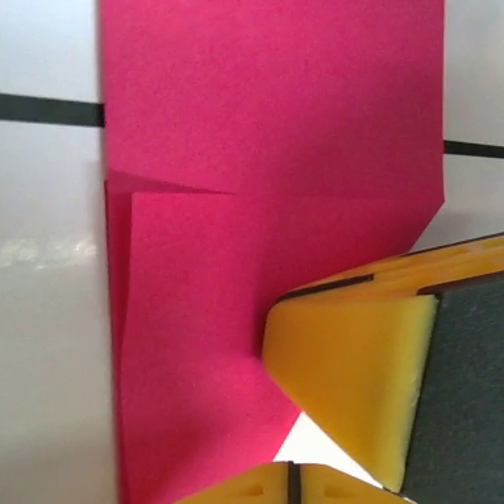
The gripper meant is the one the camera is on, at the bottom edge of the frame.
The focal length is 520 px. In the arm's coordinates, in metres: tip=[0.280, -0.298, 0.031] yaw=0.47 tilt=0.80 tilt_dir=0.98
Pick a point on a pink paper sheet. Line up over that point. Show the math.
Pink paper sheet: pixel (273, 109)
Where the gripper would land: (224, 454)
Error right in the image: about 0.013 m
Error up in the image: about 0.073 m
Image right, in the arm's axes = (cos(yaw), sin(yaw)) = (cos(0.47), sin(0.47)) = (0.892, 0.453)
Image up, in the arm's axes = (-sin(yaw), cos(yaw)) = (-0.453, 0.892)
Move = error right * image right + error up * image up = 0.013 * (0.892, 0.453) + 0.073 * (-0.453, 0.892) = (-0.021, 0.071) m
Goal = tip + move = (0.280, -0.298) + (-0.021, 0.071) = (0.259, -0.227) m
Distance to move = sqrt((-0.021)^2 + 0.071^2) = 0.074 m
Lined up before the move (within 0.02 m)? 0.074 >= 0.02, so no
